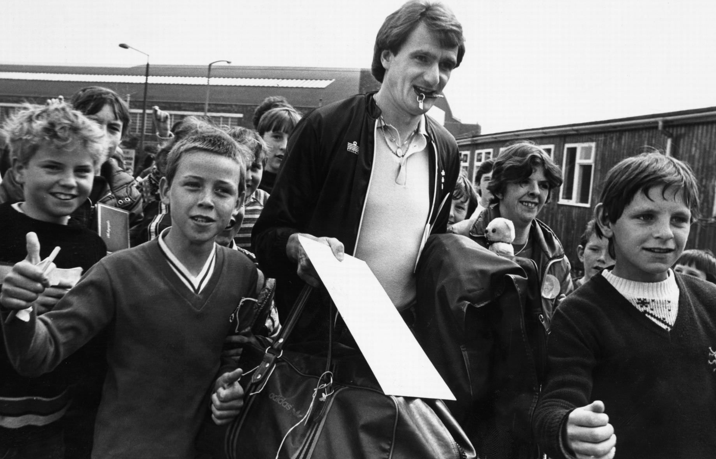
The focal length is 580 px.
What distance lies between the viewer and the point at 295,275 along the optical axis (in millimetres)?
2012

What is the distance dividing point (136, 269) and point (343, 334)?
2.35 feet

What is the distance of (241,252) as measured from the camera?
2.42 m

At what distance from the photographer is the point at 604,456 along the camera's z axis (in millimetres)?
1459

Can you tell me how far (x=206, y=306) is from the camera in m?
1.97

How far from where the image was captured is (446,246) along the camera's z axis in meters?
2.04

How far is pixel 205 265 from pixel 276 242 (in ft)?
0.97

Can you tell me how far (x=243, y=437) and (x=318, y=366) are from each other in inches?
12.0

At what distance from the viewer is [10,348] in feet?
4.99

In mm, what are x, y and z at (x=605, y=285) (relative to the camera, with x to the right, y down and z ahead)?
(796, 181, 1868)

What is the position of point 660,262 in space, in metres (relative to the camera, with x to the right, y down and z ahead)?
(0.94, 0.10, 1.79)

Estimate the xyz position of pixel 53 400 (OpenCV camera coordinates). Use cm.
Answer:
(-104, 58, 200)

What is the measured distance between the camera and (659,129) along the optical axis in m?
12.1

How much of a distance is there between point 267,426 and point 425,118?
1.29 meters

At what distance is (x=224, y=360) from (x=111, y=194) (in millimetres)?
1446

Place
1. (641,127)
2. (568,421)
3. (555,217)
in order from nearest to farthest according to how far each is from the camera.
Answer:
(568,421), (641,127), (555,217)

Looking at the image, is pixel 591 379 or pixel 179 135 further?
pixel 179 135

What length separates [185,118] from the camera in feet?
11.0

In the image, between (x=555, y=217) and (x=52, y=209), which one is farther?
(x=555, y=217)

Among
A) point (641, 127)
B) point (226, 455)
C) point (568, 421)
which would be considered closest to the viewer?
point (568, 421)

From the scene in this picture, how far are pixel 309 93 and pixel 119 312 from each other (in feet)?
70.9

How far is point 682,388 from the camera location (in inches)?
67.0
